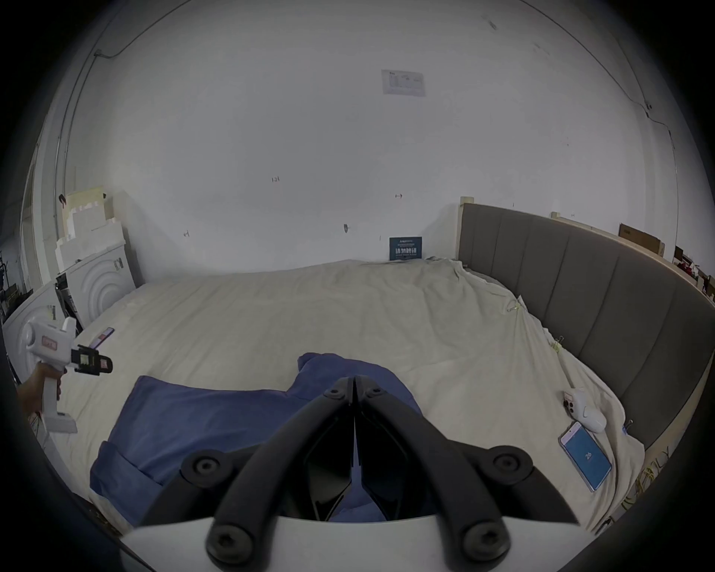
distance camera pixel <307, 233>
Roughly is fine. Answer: 105 cm.
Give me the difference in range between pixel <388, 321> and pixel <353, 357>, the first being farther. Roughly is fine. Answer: 11 cm.
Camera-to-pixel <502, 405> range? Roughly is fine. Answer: 29 cm.
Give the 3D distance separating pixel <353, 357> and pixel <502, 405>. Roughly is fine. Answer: 32 cm.
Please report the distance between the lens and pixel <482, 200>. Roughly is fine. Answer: 100 cm.
